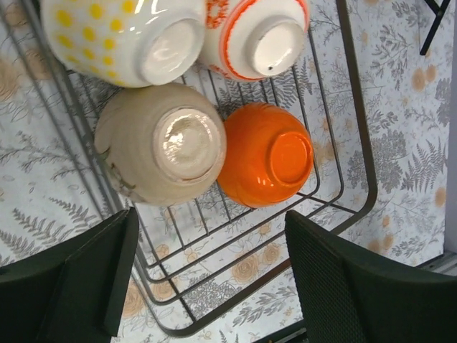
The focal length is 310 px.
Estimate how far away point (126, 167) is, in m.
0.236
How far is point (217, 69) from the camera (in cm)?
27.7
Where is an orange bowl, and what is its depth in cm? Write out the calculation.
Position in the image: (268, 165)
Edge pixels: (261, 206), (273, 106)
Size in the image = sqrt((273 - 261)^2 + (206 - 106)^2) = 101 px
Actual size ≈ 10.3 cm
Distance = focal length * actual size / size in the image = 310 * 10.3 / 101 = 31.6 cm
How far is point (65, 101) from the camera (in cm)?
27.3
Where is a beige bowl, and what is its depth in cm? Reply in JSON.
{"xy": [160, 131], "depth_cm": 22.7}
